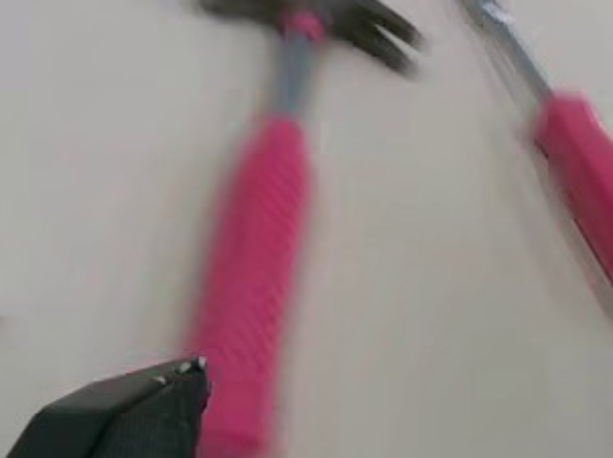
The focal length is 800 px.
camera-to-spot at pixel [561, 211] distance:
0.249 metres
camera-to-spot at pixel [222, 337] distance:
0.186 metres
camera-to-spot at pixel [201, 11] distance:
0.295 metres
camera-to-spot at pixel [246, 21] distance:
0.293 metres
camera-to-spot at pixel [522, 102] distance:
0.286 metres
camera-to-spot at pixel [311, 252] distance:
0.224 metres
